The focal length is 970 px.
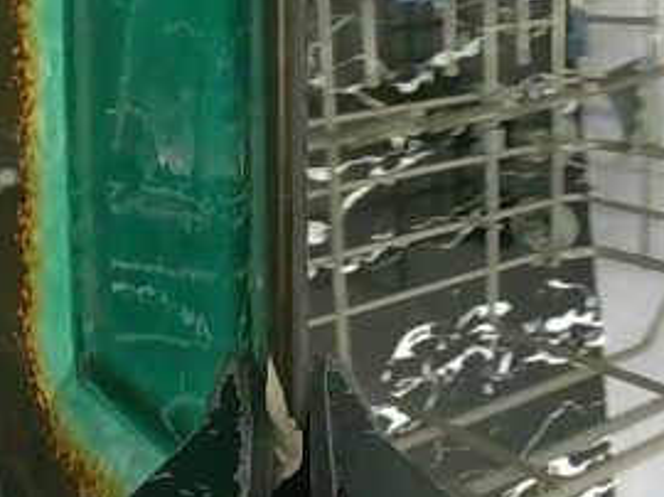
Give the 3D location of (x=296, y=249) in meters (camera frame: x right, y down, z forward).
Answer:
(-0.004, 0.000, 0.115)

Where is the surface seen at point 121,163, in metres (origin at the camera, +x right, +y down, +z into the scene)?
(-0.044, -0.018, 0.202)

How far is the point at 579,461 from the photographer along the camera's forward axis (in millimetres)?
583

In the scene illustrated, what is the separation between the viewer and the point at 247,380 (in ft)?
0.414

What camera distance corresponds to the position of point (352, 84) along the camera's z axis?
0.432m

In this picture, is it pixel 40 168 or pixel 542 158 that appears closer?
pixel 40 168

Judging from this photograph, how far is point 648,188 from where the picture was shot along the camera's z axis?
454mm

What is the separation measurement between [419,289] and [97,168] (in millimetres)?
283

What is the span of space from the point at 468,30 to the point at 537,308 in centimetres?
16.6

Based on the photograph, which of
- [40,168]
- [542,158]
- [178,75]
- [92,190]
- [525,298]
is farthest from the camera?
[525,298]

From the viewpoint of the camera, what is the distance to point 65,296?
0.818 ft

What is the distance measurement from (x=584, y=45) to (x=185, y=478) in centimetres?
40.8

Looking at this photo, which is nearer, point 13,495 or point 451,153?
point 13,495

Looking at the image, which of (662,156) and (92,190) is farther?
(662,156)

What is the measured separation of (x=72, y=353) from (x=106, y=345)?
28 mm

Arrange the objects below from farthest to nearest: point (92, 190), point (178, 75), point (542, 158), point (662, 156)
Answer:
point (542, 158) → point (662, 156) → point (92, 190) → point (178, 75)

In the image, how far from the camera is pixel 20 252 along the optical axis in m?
0.266

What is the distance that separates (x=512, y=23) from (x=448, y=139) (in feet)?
0.203

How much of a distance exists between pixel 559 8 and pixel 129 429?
0.330 m

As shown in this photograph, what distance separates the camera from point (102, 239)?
21.9 centimetres

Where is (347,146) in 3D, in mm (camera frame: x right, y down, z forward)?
(7, -46, 438)

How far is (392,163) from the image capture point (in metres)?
0.456

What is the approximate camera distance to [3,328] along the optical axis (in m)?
0.275
